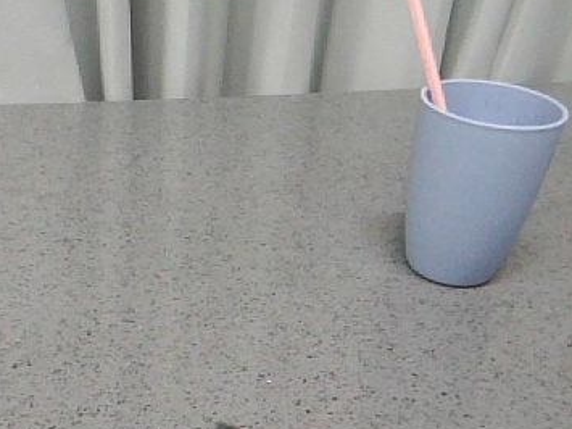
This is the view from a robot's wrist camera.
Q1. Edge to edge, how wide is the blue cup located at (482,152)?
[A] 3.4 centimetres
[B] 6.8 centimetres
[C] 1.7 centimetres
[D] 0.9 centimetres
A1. B

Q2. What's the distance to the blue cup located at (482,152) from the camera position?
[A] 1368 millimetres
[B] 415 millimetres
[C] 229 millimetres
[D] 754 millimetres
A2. B

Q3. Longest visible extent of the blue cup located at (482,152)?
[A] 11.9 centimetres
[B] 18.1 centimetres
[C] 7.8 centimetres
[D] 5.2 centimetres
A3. A

